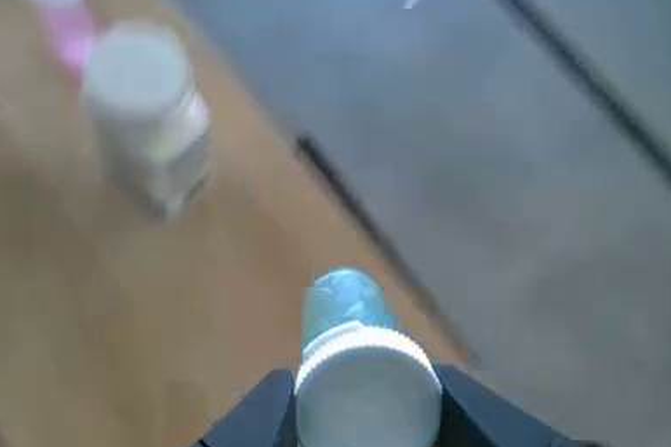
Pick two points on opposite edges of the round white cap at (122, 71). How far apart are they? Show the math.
True span ≈ 3.9 cm
Opposite edges: (86, 71), (190, 71)
Apparent span = 190 − 86 = 104 px
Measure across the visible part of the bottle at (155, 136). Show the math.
True span ≈ 8.8 cm
Opposite edges: (113, 28), (184, 207)
Apparent span = √((184 − 113)² + (207 − 28)²) = 193 px
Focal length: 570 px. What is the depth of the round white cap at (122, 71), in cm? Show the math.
Depth = focal length × true span / apparent span = 570 × 3.9 / 104 = 21.4 cm
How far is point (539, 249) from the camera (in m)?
1.478
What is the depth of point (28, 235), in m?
0.273
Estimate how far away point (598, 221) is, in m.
1.531
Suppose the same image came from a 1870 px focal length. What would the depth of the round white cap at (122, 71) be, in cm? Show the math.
Depth = focal length × true span / apparent span = 1870 × 3.9 / 104 = 70.1 cm
